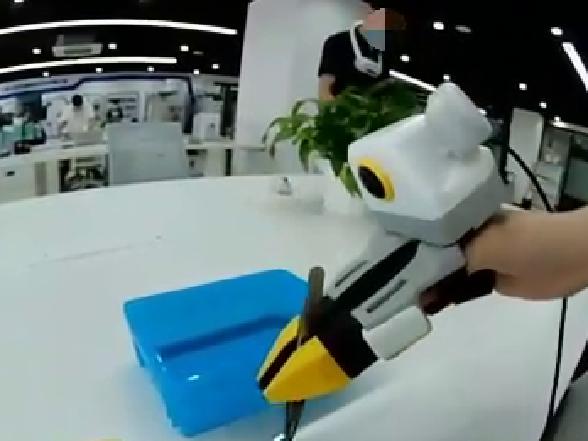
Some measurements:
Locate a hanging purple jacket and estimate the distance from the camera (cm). This photo doesn't show any hanging purple jacket.
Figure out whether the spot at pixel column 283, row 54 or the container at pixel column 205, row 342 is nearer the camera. the container at pixel column 205, row 342
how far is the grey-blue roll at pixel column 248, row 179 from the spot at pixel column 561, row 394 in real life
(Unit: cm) I don't see a grey-blue roll.
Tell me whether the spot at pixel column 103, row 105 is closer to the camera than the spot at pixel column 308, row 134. no
